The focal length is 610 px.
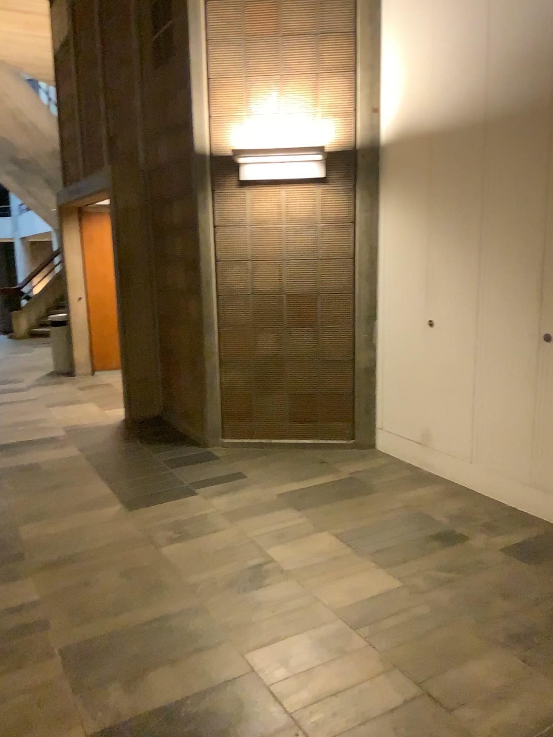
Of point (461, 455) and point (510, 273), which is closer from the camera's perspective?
point (510, 273)

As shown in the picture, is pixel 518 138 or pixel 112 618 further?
pixel 518 138

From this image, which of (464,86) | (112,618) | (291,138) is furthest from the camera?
(291,138)

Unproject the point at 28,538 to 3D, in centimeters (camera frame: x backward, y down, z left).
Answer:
(-329, 96, 133)

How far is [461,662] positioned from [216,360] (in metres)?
2.89

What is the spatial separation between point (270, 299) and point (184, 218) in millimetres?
877

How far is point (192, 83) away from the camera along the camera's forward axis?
14.1ft

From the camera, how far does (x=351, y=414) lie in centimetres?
469

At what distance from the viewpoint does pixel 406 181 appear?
13.4 feet

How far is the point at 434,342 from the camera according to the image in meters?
3.97

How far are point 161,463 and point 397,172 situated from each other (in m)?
2.62

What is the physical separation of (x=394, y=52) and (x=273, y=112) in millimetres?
895

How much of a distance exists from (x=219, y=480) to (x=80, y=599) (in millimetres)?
1476

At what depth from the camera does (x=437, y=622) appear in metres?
2.47

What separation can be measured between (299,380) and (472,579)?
2171mm

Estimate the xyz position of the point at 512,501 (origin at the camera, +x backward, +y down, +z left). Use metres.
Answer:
(-3.51, 0.81, -1.36)

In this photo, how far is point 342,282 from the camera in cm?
451

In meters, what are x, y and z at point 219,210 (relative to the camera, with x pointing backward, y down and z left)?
(-4.48, -1.10, 0.41)

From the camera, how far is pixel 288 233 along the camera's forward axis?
176 inches

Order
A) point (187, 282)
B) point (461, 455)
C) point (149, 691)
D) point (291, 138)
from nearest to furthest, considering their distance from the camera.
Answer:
point (149, 691)
point (461, 455)
point (291, 138)
point (187, 282)

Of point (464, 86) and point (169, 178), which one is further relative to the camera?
point (169, 178)

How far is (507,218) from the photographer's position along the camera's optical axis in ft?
11.1

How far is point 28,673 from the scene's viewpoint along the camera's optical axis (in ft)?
7.29
